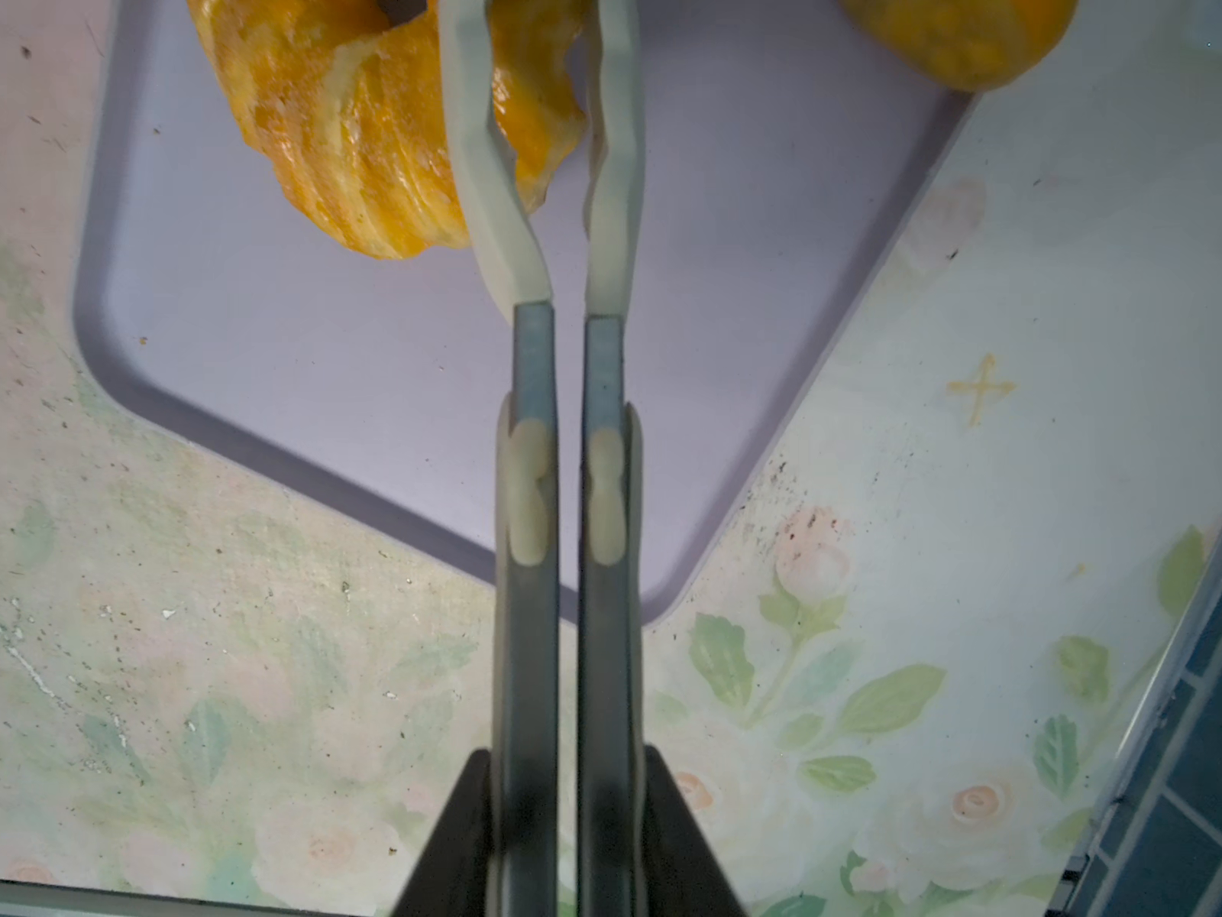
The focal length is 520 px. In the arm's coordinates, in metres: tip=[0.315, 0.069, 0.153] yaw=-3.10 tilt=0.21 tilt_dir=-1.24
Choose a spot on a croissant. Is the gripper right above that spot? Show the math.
Croissant: pixel (328, 81)
Spot straight below the gripper: (570, 512)
Offset right in the picture ≈ -0.061 m
Offset up in the picture ≈ 0.132 m
Picture right, in the arm's axes = (cos(yaw), sin(yaw)) = (cos(-3.10), sin(-3.10)) = (-0.999, -0.042)
Picture up, in the arm's axes = (-sin(yaw), cos(yaw)) = (0.042, -0.999)
Move = offset right × picture right + offset up × picture up = -0.061 × (-0.999, -0.042) + 0.132 × (0.042, -0.999) = (0.066, -0.129) m
Goal = tip + move = (0.315, 0.069) + (0.066, -0.129) = (0.381, -0.060) m
Distance to move = √(0.066² + (-0.129)²) = 0.145 m
Lined up (within 0.02 m)? 0.145 ≥ 0.02, so no
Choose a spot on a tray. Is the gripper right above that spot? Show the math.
Tray: pixel (323, 361)
Spot straight below the gripper: (570, 512)
Offset right in the picture ≈ -0.101 m
Offset up in the picture ≈ 0.062 m
Picture right, in the arm's axes = (cos(yaw), sin(yaw)) = (cos(-3.10), sin(-3.10)) = (-0.999, -0.042)
Picture up, in the arm's axes = (-sin(yaw), cos(yaw)) = (0.042, -0.999)
Move = offset right × picture right + offset up × picture up = -0.101 × (-0.999, -0.042) + 0.062 × (0.042, -0.999) = (0.104, -0.058) m
Goal = tip + move = (0.315, 0.069) + (0.104, -0.058) = (0.419, 0.011) m
Distance to move = √(0.104² + (-0.058)²) = 0.119 m
Lined up (within 0.02 m)? 0.119 ≥ 0.02, so no
